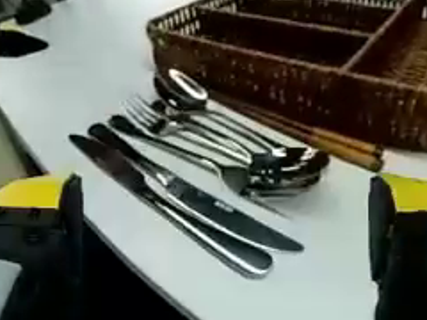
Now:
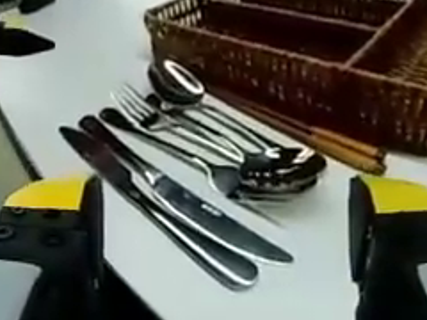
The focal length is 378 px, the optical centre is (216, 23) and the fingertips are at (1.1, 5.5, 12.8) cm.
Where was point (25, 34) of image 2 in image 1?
[21, 36]
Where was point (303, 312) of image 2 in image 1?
[317, 296]
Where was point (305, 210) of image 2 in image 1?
[310, 204]
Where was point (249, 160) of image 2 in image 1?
[256, 160]
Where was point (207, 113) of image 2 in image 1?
[212, 117]
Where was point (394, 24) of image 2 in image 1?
[385, 30]
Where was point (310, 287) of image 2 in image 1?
[322, 273]
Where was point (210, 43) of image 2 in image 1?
[213, 52]
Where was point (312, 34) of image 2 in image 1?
[308, 41]
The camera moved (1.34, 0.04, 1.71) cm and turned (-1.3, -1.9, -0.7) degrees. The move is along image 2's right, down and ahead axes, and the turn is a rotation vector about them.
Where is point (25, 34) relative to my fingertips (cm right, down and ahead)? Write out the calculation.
Match in image 1: (21, 36)
Lens distortion: too large to triangulate
Estimated depth: about 29.1 cm
Right of the camera: about -16.2 cm
Down from the camera: about 1.0 cm
From the fingertips = (right, down, depth) - fingertips = (-16.2, 1.0, 29.1) - (1.1, 5.5, 12.8) = (-17.3, -4.5, 16.3) cm
If I closed now, would that point be between the fingertips? no
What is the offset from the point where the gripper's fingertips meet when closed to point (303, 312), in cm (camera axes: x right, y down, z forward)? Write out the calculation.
Match in image 1: (317, 296)
Lens distortion: too large to triangulate
Estimated depth: about 13.6 cm
Right of the camera: about 4.1 cm
Down from the camera: about 13.7 cm
From the fingertips = (right, down, depth) - fingertips = (4.1, 13.7, 13.6) - (1.1, 5.5, 12.8) = (3.0, 8.2, 0.8) cm
If I closed now, would that point be between the fingertips? no
